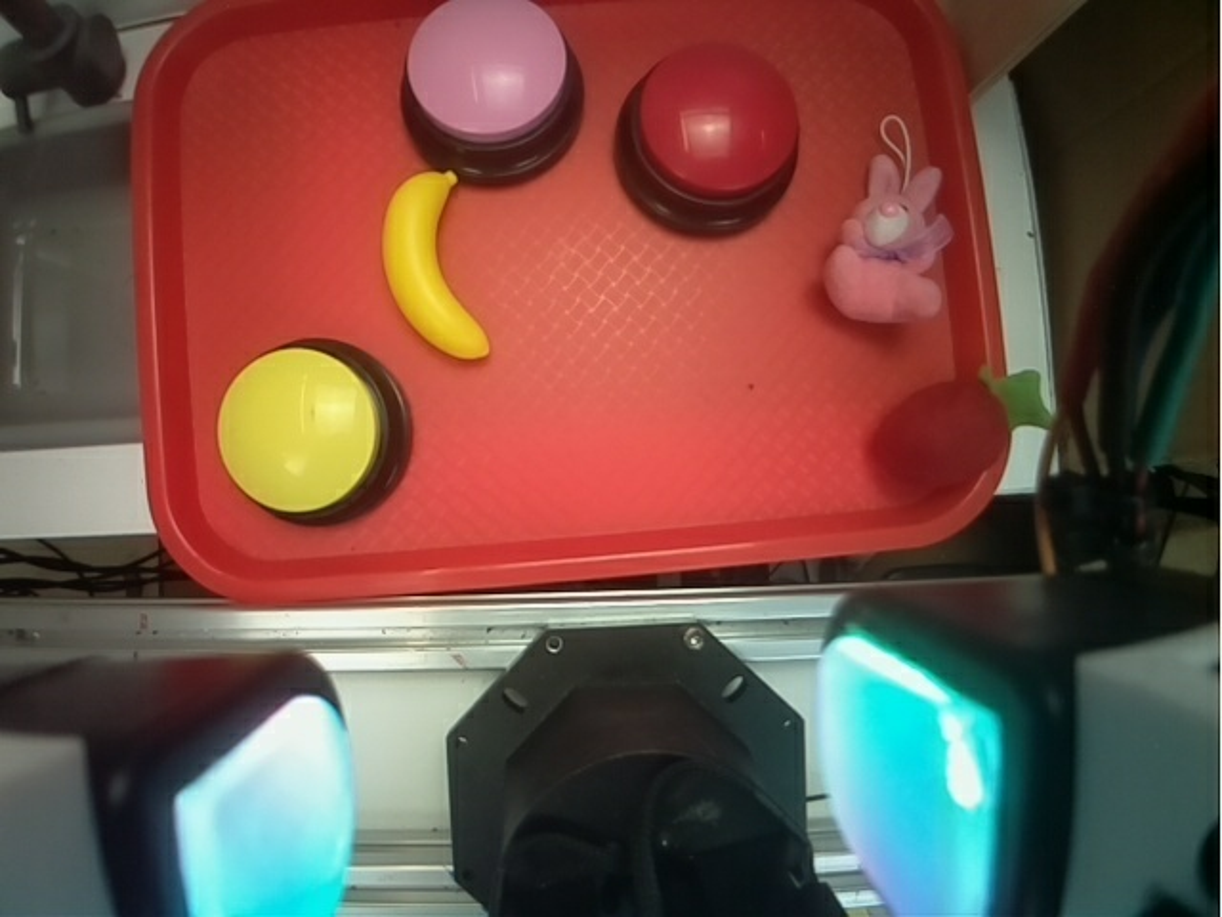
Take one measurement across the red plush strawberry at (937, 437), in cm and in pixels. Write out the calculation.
Actual size ≈ 7.6 cm
Endpoints: (874, 459), (1042, 403)
Size in the image = √((1042 − 874)² + (459 − 403)²) = 177 px
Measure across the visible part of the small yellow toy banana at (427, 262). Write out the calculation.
Actual size ≈ 8.2 cm
Endpoints: (412, 178), (445, 354)
Size in the image = √((445 − 412)² + (354 − 178)²) = 179 px
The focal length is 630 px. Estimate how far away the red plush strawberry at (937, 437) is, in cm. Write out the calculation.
Distance = focal length × actual size / size in the image = 630 × 7.6 / 177 = 27.1 cm
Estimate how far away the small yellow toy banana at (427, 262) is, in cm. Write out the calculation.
Distance = focal length × actual size / size in the image = 630 × 8.2 / 179 = 28.9 cm
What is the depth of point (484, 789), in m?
0.270
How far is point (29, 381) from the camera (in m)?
0.299
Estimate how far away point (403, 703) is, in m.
0.288
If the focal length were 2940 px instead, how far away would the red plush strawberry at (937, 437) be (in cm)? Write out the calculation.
Distance = focal length × actual size / size in the image = 2940 × 7.6 / 177 = 126.2 cm
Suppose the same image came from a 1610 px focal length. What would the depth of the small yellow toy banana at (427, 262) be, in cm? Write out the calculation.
Distance = focal length × actual size / size in the image = 1610 × 8.2 / 179 = 73.8 cm
